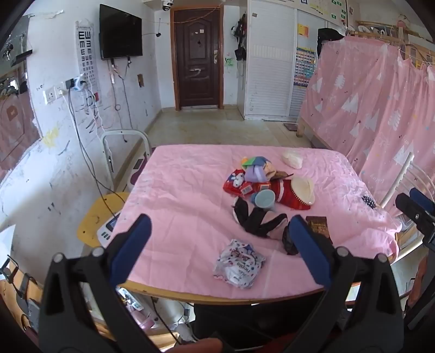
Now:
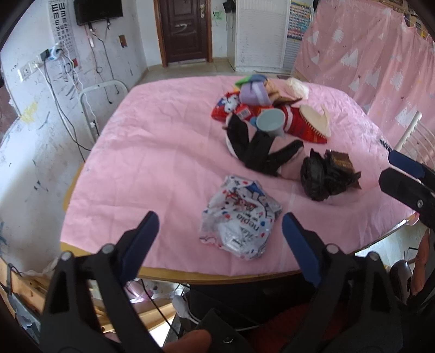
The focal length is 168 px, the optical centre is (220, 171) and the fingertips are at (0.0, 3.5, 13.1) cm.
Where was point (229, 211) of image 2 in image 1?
[232, 260]
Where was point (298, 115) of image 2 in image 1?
[288, 188]
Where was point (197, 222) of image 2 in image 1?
[212, 265]
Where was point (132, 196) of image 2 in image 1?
[165, 245]
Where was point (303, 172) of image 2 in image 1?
[284, 236]
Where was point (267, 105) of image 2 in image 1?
[265, 182]
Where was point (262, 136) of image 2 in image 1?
[258, 211]
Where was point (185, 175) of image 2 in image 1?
[204, 234]
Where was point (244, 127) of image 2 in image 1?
[245, 206]
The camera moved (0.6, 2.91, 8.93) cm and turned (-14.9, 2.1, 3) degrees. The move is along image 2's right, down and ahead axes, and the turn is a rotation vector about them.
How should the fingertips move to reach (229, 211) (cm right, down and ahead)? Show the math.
Same point in image 1: (232, 260)
Lens distortion: too large to triangulate
Depth by eye ≈ 12.2 cm
Right of the camera = (x - centre x) · depth / focal length = (229 - 220) · 12.2 / 168 = 0.7 cm
Down from the camera = (y - centre y) · depth / focal length = (211 - 171) · 12.2 / 168 = 2.9 cm
From the fingertips = (right, down, depth) - fingertips = (0.7, 2.9, 12.2) - (0.0, 3.5, 13.1) = (0.7, -0.6, -0.9) cm
Would the fingertips close on that exact spot? yes
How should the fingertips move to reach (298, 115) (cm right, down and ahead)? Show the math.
Same point in image 1: (288, 188)
Lens distortion: too large to triangulate
Depth by eye ≈ 21.6 cm
Right of the camera ≈ 11.4 cm
Down from the camera ≈ -8.1 cm
From the fingertips = (right, down, depth) - fingertips = (11.4, -8.1, 21.6) - (0.0, 3.5, 13.1) = (11.4, -11.6, 8.5) cm
Would the fingertips close on that exact spot? no
